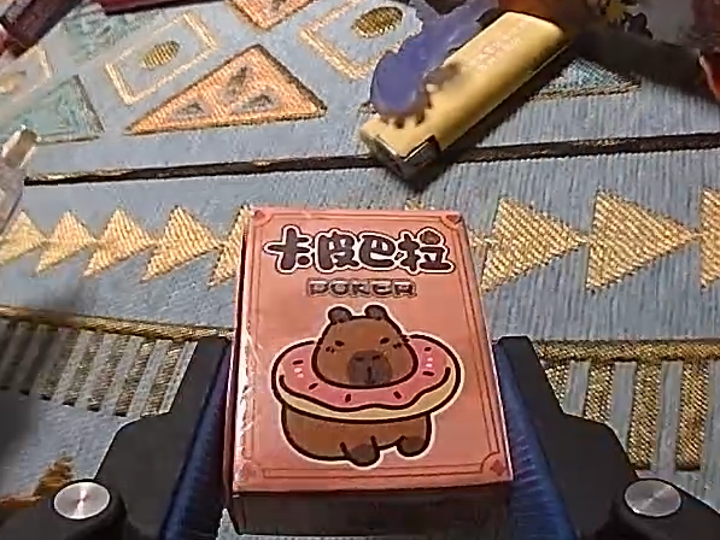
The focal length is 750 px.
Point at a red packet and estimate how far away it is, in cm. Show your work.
Pixel: (363, 365)
Edge pixels: (234, 371), (495, 371)
Apparent size = 495 − 234 = 261 px
Real size ≈ 3.8 cm
Distance = focal length × real size / apparent size = 750 × 3.8 / 261 = 10.9 cm
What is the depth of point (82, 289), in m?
0.233
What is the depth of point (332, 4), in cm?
28.3
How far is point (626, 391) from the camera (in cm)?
15.0
